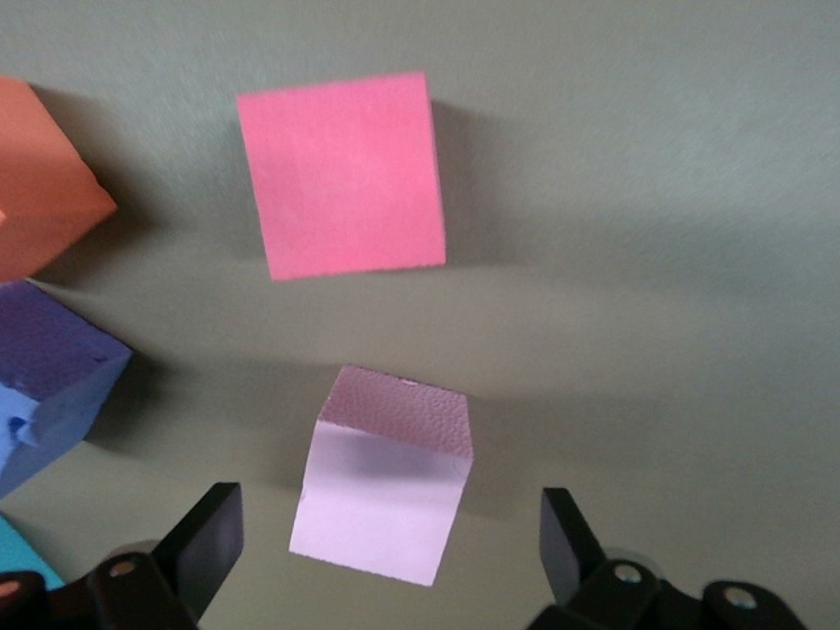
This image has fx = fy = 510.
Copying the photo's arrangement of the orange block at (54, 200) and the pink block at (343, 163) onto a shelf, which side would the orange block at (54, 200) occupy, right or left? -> left
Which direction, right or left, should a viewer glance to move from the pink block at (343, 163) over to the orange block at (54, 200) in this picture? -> left
